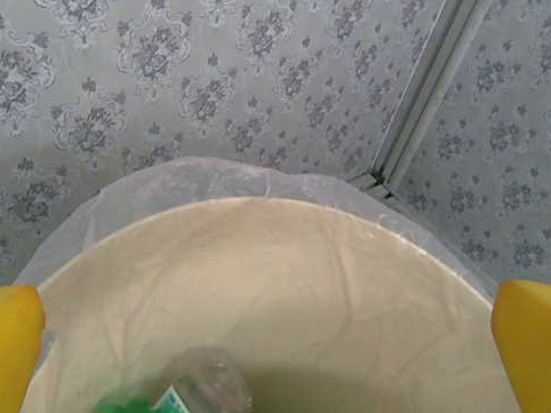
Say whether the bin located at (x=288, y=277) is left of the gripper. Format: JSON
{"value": false}
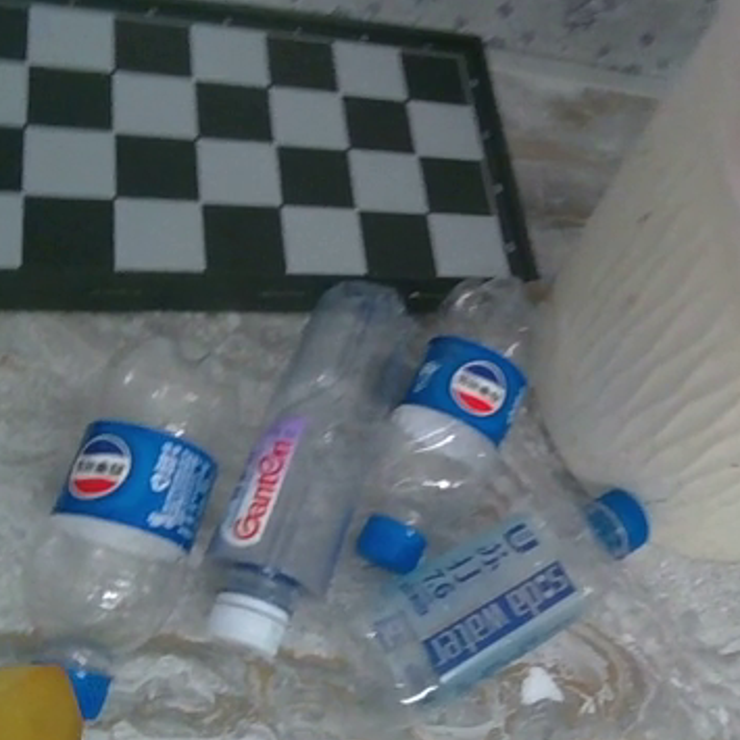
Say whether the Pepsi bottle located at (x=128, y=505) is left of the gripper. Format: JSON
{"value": true}
